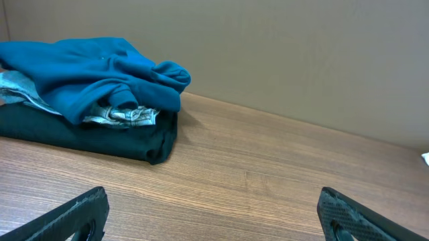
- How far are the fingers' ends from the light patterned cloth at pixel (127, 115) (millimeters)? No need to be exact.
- 273 mm
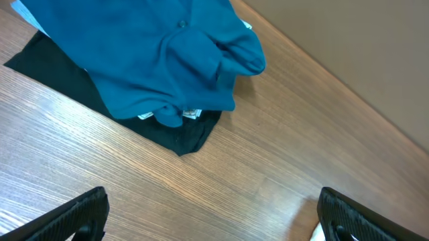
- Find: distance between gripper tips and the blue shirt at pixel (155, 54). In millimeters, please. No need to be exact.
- 204 mm
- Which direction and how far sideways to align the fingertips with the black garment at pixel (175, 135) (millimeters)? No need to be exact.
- 59 mm left
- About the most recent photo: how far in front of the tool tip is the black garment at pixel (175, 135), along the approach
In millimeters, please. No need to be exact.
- 216 mm
